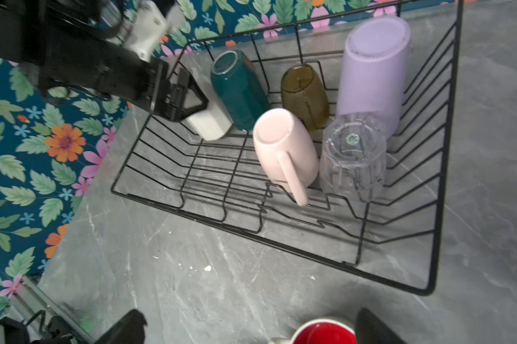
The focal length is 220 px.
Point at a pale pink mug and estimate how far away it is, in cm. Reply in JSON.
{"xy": [284, 145], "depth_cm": 26.4}
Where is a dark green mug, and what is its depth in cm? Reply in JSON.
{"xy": [233, 73], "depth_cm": 34.2}
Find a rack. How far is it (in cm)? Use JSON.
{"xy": [197, 179], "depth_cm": 47.6}
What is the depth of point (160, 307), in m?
0.398
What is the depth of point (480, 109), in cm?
30.8
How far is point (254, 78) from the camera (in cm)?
36.5
